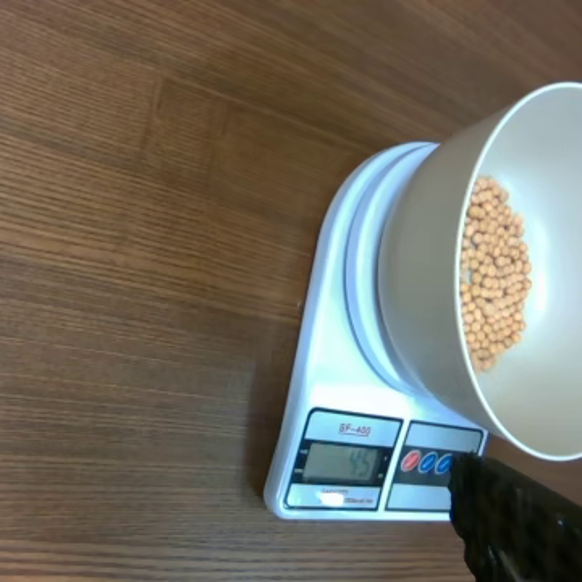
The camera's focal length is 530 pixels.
**Question:** What left/right and up/down correction puts the bowl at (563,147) dead ahead of the jaws (centimeters)?
**Answer:** 17.8 cm to the right and 2.1 cm up, then it's aligned.

**Question:** The scale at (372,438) — depth (centimeters)?
**Answer:** 28.4 cm, roughly.

**Question:** Still short of the bowl after the jaws advance 28 cm straight ahead?
**Answer:** no

**Question:** does the gripper need to shift right to line up with the scale
**Answer:** yes

